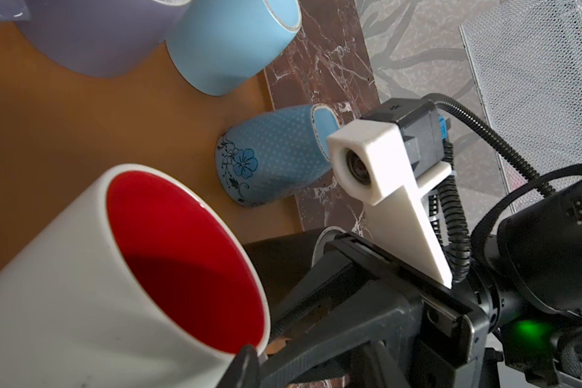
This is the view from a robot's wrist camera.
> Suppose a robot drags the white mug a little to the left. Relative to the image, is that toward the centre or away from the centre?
Away from the centre.
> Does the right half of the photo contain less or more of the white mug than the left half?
Less.
